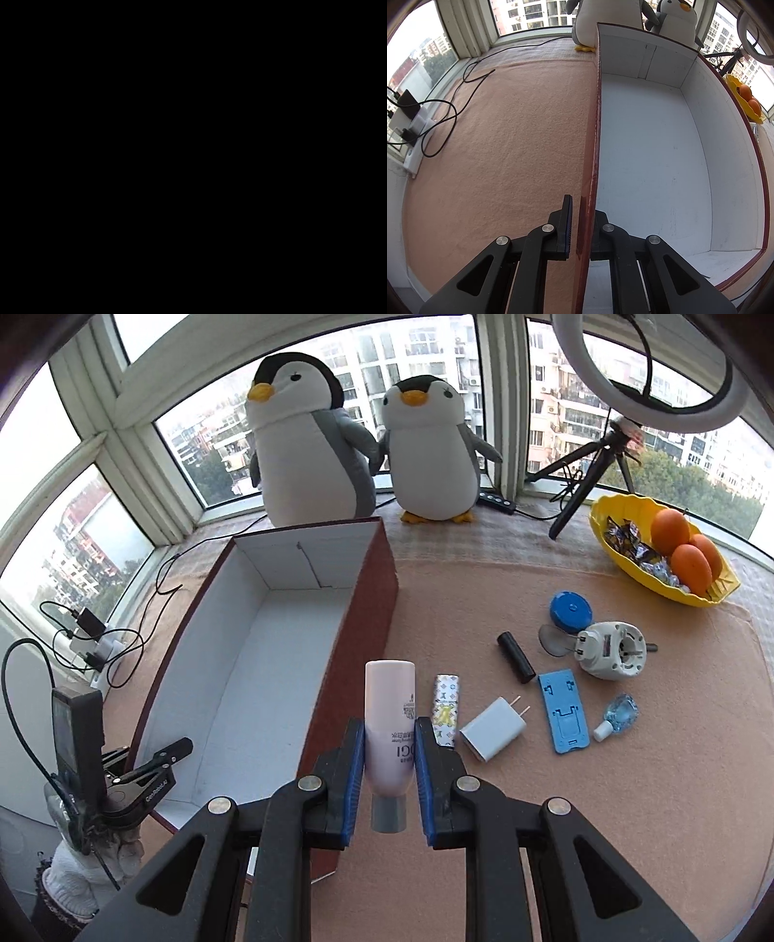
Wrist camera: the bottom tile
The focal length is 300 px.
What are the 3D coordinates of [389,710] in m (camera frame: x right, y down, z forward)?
(0.000, 0.023, 0.108)

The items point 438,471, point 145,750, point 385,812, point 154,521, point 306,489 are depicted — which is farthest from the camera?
point 154,521

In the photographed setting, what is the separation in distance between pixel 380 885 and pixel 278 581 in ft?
1.21

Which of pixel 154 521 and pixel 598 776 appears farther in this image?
pixel 154 521

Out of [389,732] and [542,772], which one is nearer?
[389,732]

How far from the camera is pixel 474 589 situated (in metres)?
0.33

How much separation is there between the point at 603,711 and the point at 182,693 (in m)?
0.42

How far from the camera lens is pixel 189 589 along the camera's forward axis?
448mm

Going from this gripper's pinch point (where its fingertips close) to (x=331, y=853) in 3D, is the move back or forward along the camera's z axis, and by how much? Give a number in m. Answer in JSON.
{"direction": "forward", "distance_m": 0.064}

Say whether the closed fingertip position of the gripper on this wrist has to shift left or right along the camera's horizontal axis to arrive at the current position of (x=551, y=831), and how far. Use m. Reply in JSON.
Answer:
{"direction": "right", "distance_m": 0.038}

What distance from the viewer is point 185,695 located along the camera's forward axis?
25.7 centimetres

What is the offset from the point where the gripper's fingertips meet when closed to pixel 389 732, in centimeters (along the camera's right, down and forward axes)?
(-0.1, -0.5, -2.2)

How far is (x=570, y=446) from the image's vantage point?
1.079 feet

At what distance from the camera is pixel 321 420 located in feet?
0.96

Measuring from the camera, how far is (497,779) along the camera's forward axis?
0.22m

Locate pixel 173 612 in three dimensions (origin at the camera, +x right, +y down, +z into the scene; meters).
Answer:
(-0.380, -0.065, 0.426)

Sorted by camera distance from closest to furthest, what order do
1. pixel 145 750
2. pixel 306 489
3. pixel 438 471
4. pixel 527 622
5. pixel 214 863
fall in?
1. pixel 214 863
2. pixel 145 750
3. pixel 527 622
4. pixel 438 471
5. pixel 306 489

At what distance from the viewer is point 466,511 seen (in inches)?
15.42

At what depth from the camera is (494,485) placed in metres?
0.41

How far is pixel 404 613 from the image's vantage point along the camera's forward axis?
329 millimetres

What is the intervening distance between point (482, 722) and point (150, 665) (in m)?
0.49

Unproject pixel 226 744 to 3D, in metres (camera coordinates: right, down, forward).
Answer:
(-0.178, 0.106, 0.281)

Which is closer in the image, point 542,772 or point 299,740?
point 542,772

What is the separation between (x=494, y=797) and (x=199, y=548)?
26.79 inches

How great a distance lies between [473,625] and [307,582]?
0.21m

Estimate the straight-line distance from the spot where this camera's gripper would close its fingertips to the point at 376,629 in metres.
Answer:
0.15

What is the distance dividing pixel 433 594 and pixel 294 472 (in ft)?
0.84
